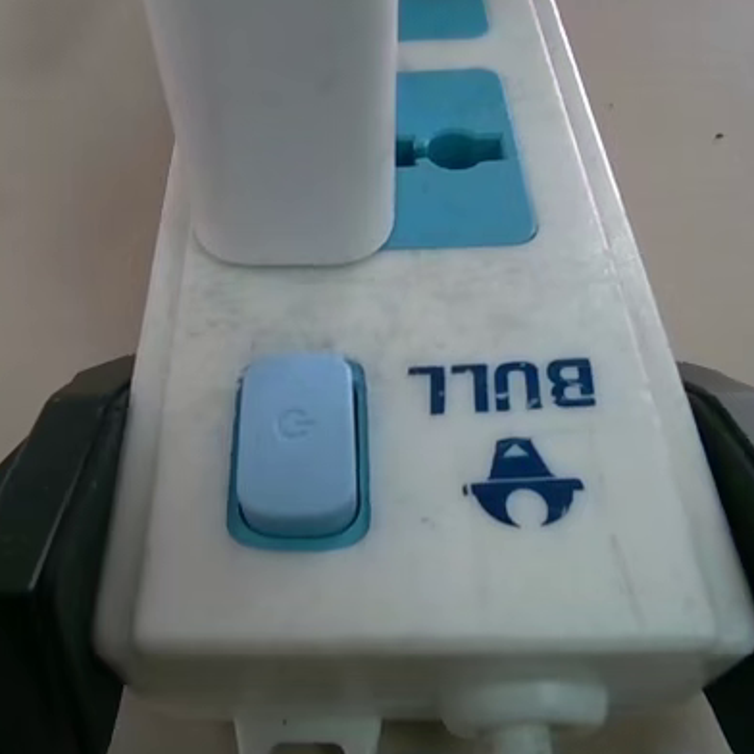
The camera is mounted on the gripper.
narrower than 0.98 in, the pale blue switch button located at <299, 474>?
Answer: Yes.
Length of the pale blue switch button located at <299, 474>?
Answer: About 0.7 in.
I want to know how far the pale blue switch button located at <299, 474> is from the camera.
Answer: About 2.8 in.
